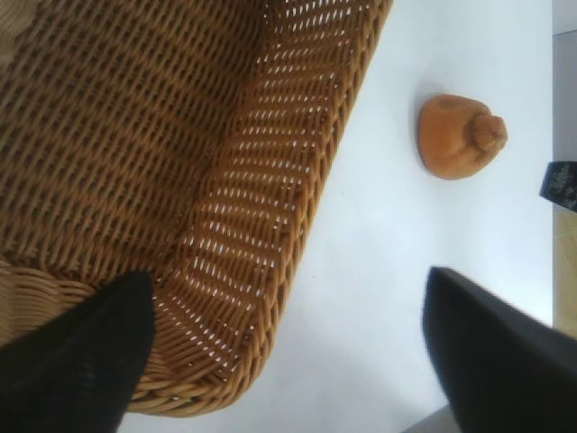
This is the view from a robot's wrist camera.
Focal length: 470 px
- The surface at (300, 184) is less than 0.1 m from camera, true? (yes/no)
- No
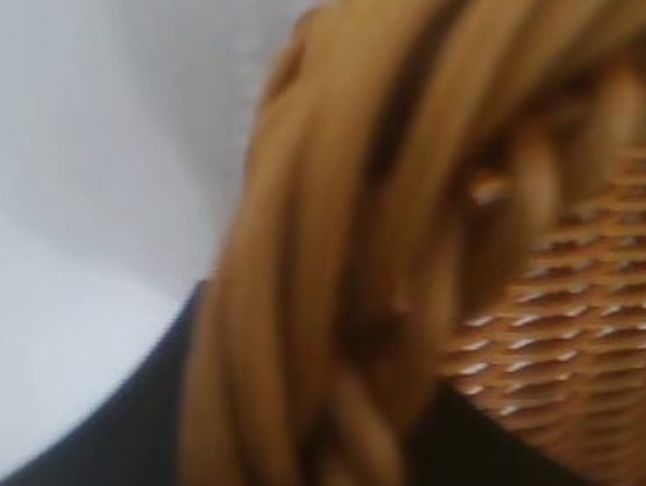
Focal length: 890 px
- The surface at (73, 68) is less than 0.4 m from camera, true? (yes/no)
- Yes
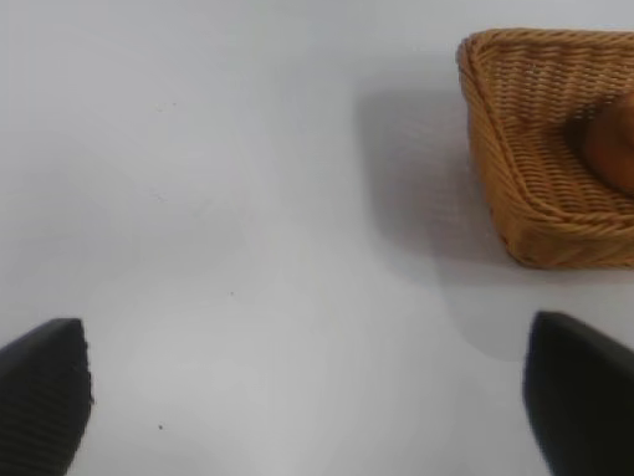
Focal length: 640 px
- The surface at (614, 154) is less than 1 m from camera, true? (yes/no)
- Yes
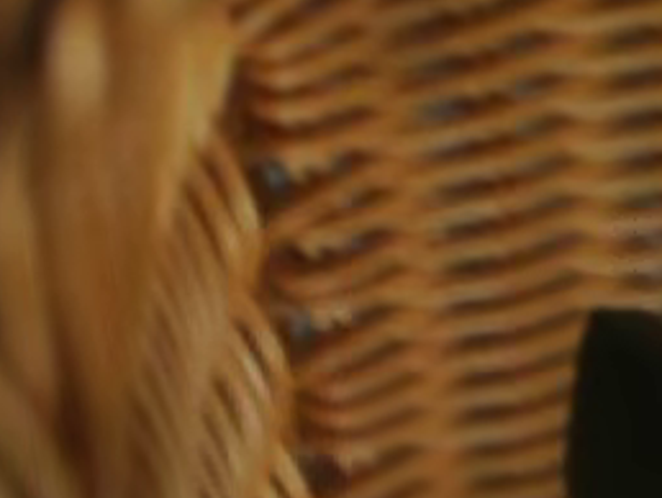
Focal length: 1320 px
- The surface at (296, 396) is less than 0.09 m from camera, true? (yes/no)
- No
